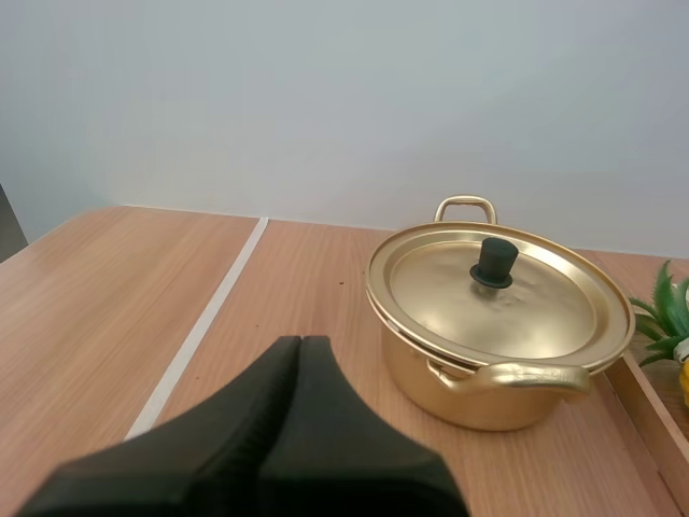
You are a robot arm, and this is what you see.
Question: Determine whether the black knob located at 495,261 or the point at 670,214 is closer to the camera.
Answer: It's the black knob located at 495,261.

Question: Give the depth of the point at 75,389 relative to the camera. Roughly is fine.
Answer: The camera is 11 in from the point at 75,389.

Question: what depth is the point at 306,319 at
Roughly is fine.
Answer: 14 in.

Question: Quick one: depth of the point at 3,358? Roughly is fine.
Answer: Looks like 12 in.

